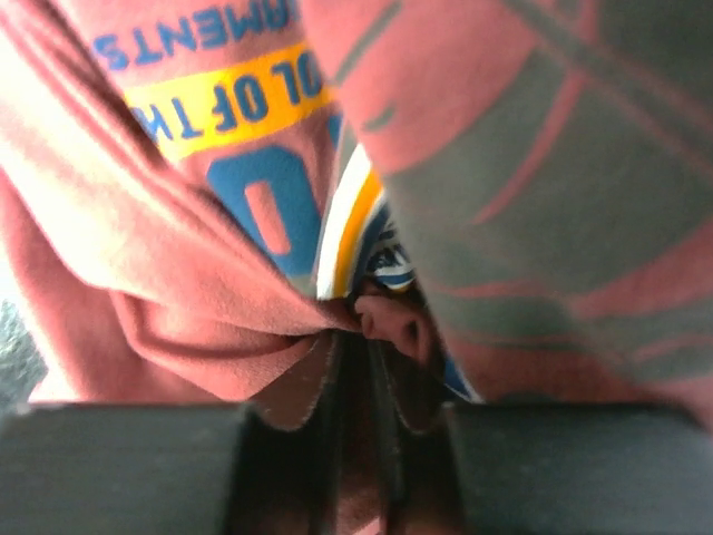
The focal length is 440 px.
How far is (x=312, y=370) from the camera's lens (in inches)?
3.75

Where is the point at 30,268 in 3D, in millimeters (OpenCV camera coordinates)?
(-90, -1, 118)

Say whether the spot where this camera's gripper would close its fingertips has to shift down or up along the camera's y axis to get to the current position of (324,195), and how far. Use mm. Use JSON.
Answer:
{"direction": "up", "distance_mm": 37}

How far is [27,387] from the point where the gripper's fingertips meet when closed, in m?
0.144

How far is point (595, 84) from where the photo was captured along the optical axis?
0.197 ft

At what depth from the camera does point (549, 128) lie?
0.209 feet

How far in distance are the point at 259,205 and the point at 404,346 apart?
5.0cm

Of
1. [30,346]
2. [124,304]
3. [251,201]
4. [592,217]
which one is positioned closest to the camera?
[592,217]

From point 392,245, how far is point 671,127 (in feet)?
0.208

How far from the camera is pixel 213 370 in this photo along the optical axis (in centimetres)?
12.0

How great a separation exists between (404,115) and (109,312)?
4.17 inches

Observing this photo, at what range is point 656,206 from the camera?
61mm

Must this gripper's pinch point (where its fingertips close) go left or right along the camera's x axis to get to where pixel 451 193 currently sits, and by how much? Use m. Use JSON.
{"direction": "right", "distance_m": 0.017}

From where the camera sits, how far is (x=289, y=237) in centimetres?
10.5

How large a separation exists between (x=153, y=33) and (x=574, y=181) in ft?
0.258

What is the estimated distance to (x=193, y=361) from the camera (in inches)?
4.74

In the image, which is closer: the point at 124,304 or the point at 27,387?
the point at 124,304

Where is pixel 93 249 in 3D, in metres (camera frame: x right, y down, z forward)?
(-0.067, -0.006, 0.109)

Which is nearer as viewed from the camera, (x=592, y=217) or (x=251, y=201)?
(x=592, y=217)

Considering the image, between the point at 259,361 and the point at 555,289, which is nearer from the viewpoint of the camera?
the point at 555,289

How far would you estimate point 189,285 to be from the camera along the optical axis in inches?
4.37

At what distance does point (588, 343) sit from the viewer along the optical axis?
0.228ft

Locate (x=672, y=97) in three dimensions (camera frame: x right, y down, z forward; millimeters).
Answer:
(42, -24, 58)

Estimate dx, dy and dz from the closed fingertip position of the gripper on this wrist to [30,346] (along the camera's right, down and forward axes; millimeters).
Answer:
(-134, 11, 28)

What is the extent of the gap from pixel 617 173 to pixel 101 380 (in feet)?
0.441

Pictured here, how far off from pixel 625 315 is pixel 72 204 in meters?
0.121

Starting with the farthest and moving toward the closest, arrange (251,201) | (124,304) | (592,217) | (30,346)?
1. (30,346)
2. (124,304)
3. (251,201)
4. (592,217)
